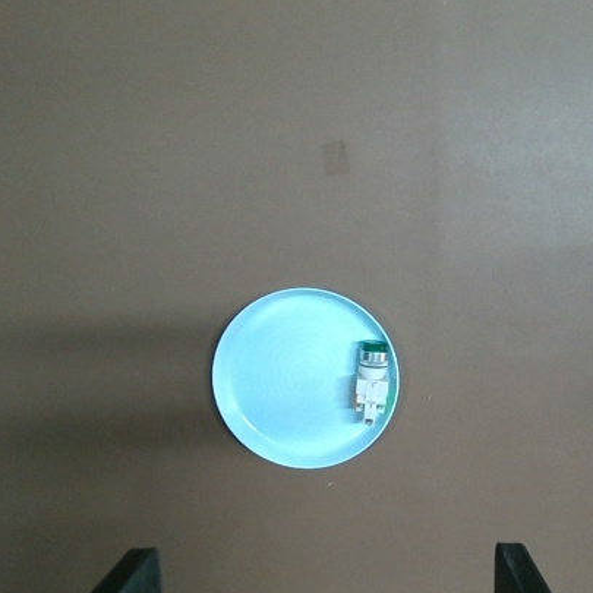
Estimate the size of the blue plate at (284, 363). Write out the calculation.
Actual size: about 18.5 cm
Edges: (213, 378), (398, 378)
Size in the image = 398 - 213 = 185 px
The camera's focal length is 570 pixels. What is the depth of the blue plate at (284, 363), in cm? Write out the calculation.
Distance from the camera = focal length * actual size / size in the image = 570 * 18.5 / 185 = 57.0 cm
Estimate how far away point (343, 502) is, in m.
0.606
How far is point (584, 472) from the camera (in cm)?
59.8
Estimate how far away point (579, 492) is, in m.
0.603
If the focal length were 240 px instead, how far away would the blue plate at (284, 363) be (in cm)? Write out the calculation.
Distance from the camera = focal length * actual size / size in the image = 240 * 18.5 / 185 = 24.0 cm
